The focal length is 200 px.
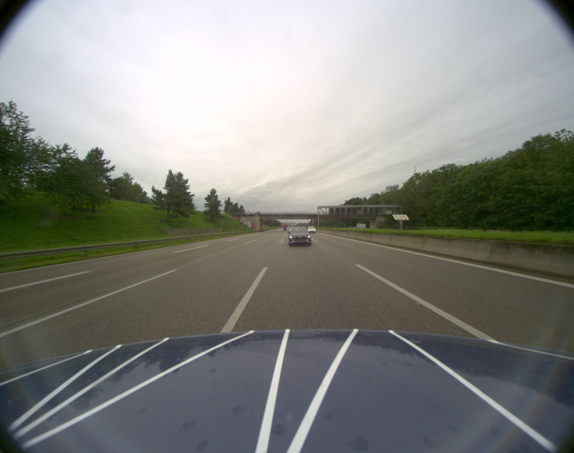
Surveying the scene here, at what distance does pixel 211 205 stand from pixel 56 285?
58.7m

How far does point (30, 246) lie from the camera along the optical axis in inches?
679

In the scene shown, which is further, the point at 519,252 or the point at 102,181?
the point at 102,181

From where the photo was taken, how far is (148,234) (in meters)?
31.9

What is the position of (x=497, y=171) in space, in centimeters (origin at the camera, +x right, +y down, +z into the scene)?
(3910, -1073, 3756)

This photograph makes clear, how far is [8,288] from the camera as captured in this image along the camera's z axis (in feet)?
21.4

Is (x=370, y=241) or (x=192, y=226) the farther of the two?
(x=192, y=226)

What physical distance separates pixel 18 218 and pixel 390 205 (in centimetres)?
7434

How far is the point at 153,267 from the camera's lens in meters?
9.27

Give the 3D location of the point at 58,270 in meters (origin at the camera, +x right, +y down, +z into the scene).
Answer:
(-10.52, 1.92, 9.24)

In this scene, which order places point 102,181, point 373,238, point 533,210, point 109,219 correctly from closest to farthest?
point 373,238 < point 102,181 < point 109,219 < point 533,210

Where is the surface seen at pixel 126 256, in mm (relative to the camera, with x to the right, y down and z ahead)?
(-11017, 1871, 13731)

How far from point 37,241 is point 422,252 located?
101 ft

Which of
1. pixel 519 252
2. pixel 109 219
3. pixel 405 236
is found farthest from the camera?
pixel 109 219

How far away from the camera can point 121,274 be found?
314 inches

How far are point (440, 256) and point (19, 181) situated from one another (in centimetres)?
3305

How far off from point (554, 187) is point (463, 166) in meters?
26.8

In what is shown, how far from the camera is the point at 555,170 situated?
91.8ft

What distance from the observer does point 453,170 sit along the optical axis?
172 ft

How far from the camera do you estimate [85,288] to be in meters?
6.25

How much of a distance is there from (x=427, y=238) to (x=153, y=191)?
4427 centimetres

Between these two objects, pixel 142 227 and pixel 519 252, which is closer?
pixel 519 252

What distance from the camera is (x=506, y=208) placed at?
119ft
